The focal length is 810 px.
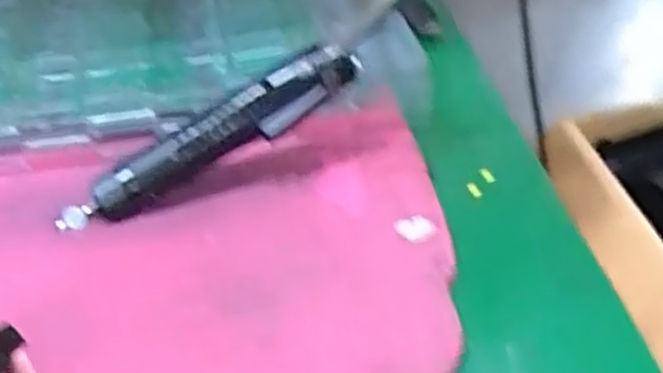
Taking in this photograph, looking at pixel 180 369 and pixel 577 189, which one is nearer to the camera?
pixel 180 369

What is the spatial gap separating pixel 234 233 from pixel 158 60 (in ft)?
0.706

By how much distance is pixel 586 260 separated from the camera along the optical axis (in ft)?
1.647

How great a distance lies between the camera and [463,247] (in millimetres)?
530

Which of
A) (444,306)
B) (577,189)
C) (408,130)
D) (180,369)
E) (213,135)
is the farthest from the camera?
(577,189)

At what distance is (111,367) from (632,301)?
0.579 metres

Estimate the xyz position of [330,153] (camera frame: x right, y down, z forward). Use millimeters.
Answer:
(-2, -24, 602)

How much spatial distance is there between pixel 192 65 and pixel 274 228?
0.196 metres

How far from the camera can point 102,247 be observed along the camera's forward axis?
0.526 m

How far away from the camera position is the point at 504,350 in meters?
0.451

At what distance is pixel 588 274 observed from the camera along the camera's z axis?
492 millimetres

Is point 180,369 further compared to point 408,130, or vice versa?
point 408,130

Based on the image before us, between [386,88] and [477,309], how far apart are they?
202mm

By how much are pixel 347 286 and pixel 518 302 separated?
100 millimetres

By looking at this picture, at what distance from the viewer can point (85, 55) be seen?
2.200 ft

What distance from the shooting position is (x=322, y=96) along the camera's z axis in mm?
552

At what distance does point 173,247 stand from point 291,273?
82mm

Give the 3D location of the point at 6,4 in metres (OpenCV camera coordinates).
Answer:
(-0.318, -0.178, 0.771)

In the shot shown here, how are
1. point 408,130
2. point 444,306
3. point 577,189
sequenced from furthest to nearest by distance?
point 577,189 > point 408,130 > point 444,306

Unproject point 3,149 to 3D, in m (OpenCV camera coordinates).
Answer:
(-0.248, -0.028, 0.593)

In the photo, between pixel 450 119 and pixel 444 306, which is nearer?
pixel 444 306

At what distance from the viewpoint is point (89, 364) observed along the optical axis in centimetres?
43.4

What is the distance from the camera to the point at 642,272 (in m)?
0.835
